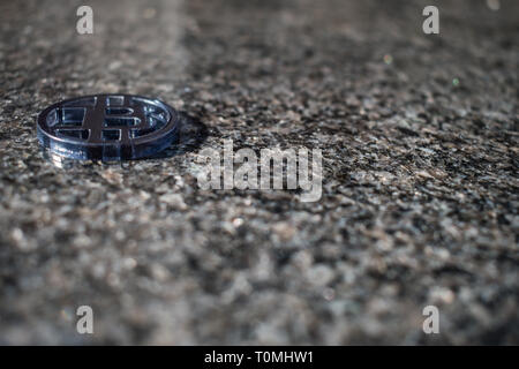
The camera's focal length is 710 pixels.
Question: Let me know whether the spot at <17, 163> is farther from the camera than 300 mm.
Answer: No.

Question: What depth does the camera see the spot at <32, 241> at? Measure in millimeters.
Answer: Around 125 mm.

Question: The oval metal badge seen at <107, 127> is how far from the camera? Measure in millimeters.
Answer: Around 151 mm.

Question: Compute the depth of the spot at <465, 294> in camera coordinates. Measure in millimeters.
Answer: Around 122 mm.

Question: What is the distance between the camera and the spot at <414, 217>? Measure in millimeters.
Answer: Around 136 mm.

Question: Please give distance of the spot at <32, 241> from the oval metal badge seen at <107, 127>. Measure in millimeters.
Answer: Around 35 mm.

